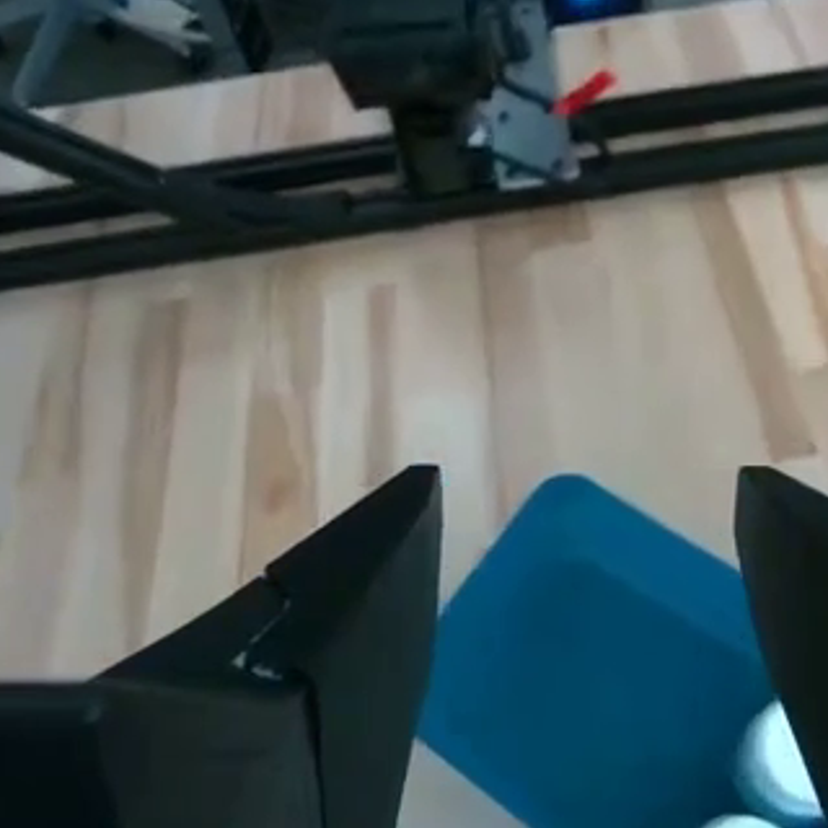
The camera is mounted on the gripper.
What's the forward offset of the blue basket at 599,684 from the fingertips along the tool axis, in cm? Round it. 21 cm
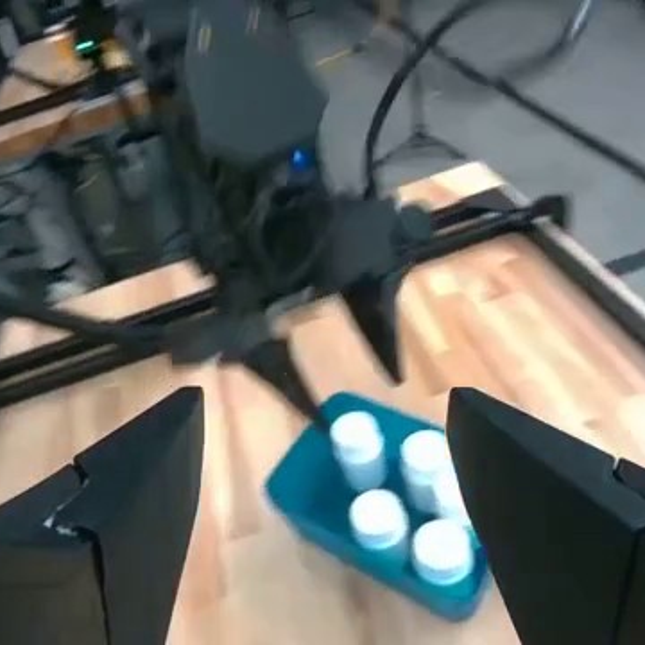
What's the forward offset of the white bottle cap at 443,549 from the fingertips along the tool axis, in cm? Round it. 23 cm
